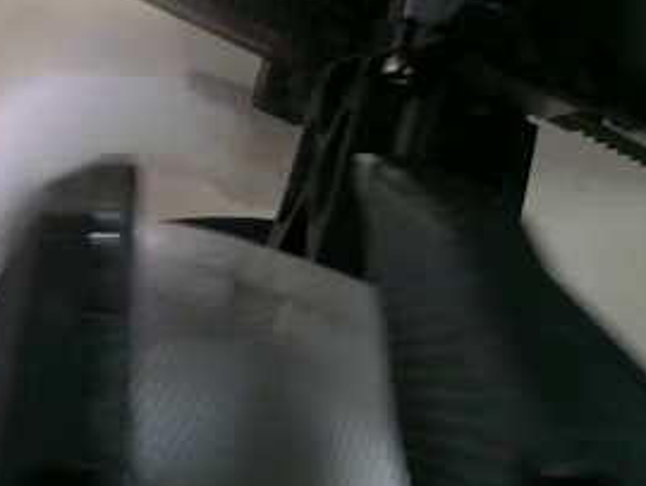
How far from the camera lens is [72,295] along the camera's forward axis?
0.076 meters

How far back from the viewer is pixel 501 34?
0.122m

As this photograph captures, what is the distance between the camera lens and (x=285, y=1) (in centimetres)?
14.7

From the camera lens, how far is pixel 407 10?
0.124m

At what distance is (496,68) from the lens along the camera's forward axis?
12.5 cm

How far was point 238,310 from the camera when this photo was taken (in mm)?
105

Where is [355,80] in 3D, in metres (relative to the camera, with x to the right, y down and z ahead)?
(0.004, -0.022, 0.129)

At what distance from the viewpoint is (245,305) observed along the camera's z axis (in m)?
0.106

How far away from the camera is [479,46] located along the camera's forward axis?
12.2cm

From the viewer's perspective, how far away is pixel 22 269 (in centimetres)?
7.9
